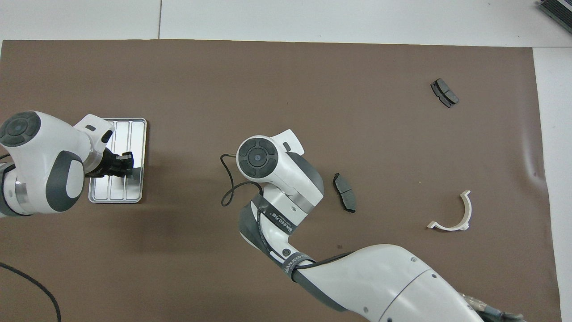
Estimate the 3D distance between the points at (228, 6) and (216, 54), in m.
0.162
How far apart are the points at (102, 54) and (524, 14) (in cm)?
131.1
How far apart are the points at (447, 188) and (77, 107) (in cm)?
109.6
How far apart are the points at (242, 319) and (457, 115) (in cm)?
83.9
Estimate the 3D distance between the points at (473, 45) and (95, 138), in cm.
106.3
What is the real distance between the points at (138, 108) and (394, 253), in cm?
79.8
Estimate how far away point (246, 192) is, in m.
0.863
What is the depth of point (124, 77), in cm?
91.2
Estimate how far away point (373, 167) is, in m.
0.884
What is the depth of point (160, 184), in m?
0.861
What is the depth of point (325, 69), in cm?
92.4
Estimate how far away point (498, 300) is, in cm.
83.2
